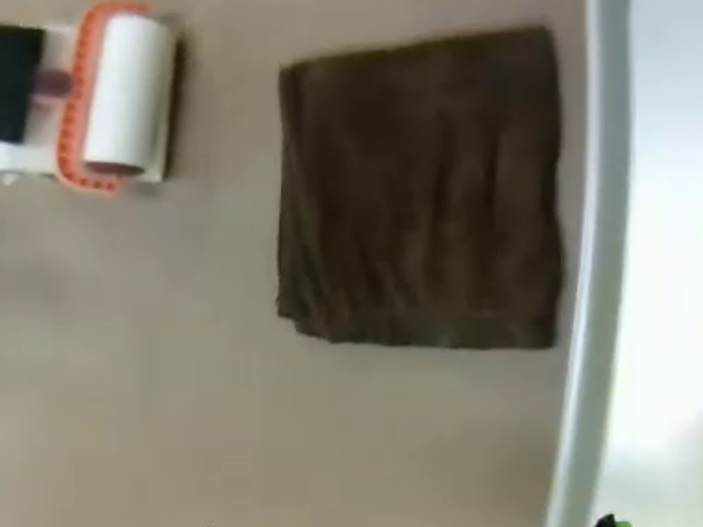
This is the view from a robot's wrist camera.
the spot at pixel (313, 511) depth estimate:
37.7 cm.
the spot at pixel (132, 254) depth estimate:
46.9 cm.
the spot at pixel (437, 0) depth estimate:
35.8 cm.
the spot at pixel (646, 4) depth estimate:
29.9 cm.
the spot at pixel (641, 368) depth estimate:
29.1 cm.
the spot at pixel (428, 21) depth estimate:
36.0 cm.
